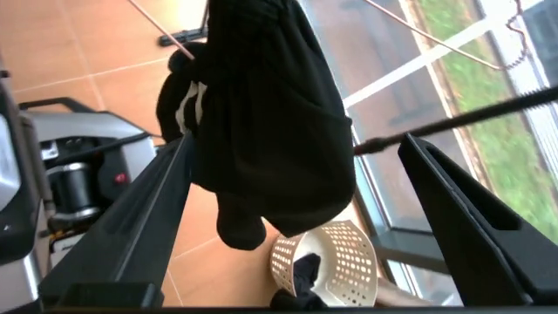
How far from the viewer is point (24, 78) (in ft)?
3.629

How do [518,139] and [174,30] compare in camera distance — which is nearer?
[518,139]

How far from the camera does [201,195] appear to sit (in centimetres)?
124.4

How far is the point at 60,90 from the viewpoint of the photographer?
114.2 cm

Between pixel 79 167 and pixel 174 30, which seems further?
pixel 174 30

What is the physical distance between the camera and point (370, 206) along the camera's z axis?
150.1 centimetres

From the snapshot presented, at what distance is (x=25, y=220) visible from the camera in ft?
1.161

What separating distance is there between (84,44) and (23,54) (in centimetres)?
21.7

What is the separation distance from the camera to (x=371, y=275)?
115.7 centimetres

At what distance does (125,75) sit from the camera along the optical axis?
4.018ft

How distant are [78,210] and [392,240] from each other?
1.292 metres

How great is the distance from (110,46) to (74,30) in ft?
0.489

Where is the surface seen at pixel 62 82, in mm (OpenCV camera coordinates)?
(-886, -308, 1150)

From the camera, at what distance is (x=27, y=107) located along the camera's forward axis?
0.876 metres

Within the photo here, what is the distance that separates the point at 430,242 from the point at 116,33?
64.36 inches

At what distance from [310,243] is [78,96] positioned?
1.212m

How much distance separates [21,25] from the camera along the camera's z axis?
1.132 meters

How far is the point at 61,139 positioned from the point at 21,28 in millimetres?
634

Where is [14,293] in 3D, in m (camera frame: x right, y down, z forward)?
(-0.295, 0.153, 0.313)

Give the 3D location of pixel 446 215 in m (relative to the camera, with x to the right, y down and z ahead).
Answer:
(0.089, 0.031, 0.147)

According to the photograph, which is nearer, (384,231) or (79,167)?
(79,167)
